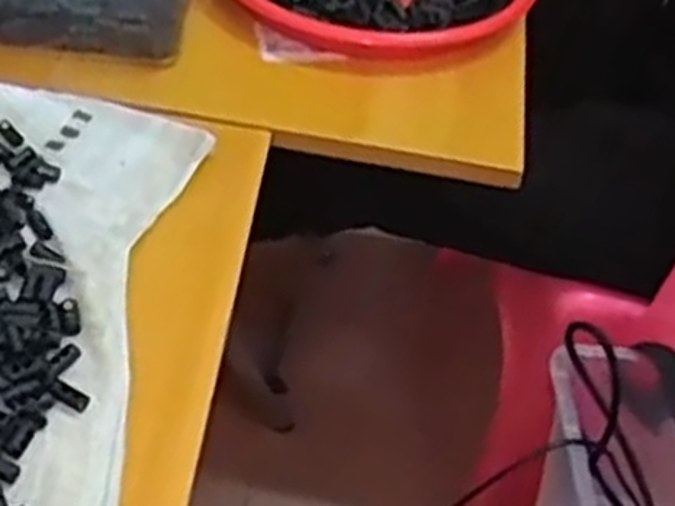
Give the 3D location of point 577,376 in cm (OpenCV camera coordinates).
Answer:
(16.0, 8.4, 76.3)

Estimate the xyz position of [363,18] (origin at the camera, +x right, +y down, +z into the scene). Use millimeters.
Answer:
(16, -160, 761)

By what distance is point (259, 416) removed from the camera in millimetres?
1107

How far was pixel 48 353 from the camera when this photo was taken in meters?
0.52

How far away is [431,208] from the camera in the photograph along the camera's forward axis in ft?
2.69

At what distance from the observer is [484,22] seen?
74.6 centimetres

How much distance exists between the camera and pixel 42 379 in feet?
1.67

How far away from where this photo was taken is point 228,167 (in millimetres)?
665

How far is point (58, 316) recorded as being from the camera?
21.28 inches

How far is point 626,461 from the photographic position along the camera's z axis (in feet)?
2.48

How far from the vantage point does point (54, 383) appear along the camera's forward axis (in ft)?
1.68

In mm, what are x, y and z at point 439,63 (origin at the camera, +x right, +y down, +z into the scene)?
(65, -124, 737)
